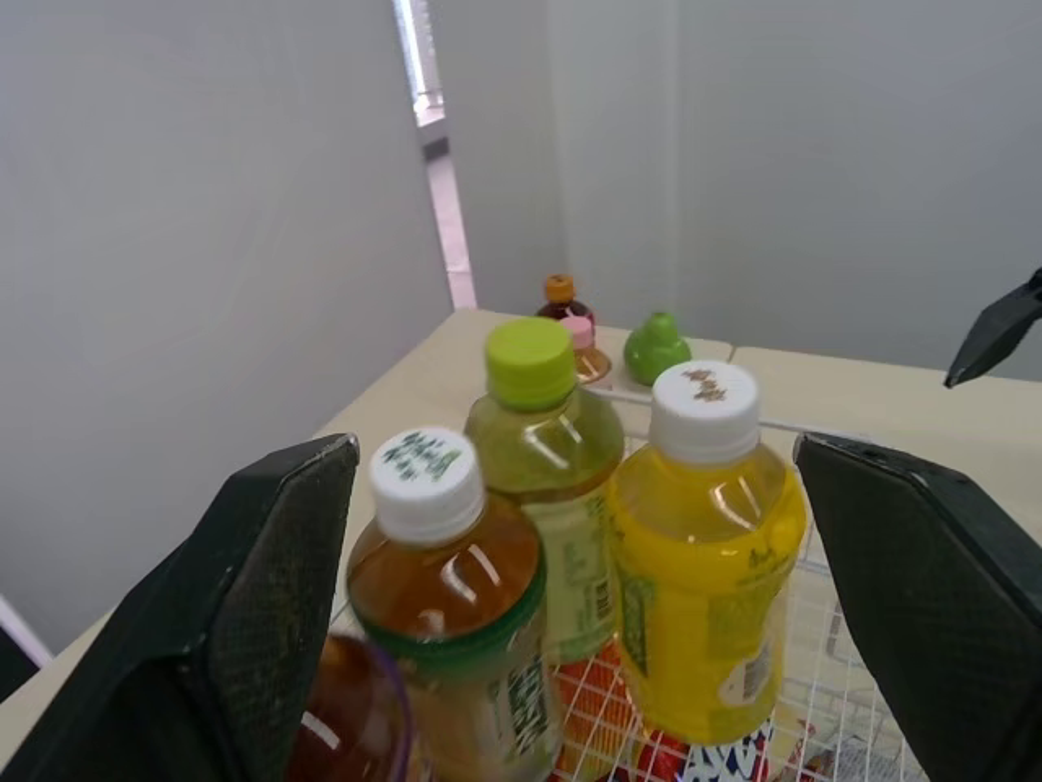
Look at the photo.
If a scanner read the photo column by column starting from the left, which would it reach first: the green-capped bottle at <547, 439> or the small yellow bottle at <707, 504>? the green-capped bottle
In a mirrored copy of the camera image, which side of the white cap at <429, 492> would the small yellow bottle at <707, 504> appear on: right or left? left
